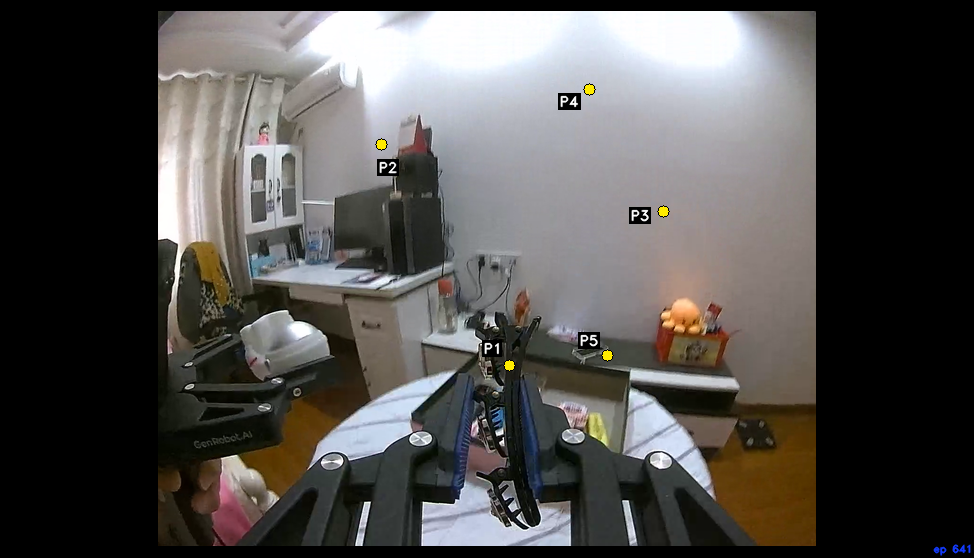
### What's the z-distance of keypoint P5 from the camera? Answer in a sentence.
From where the picture was taken, keypoint P5 is about 117.1 cm away.

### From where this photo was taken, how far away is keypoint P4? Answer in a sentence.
The distance from the camera to keypoint P4 comes out to 111.7 cm.

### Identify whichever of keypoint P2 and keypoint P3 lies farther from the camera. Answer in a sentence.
For keypoint P2 versus keypoint P3, the deeper object is keypoint P2.

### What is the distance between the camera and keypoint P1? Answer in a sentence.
Looking through the camera, keypoint P1 is about 11.3 cm away.

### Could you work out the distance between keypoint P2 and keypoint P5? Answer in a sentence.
Measured point to point, keypoint P2 and keypoint P5 are 172.7 cm apart.

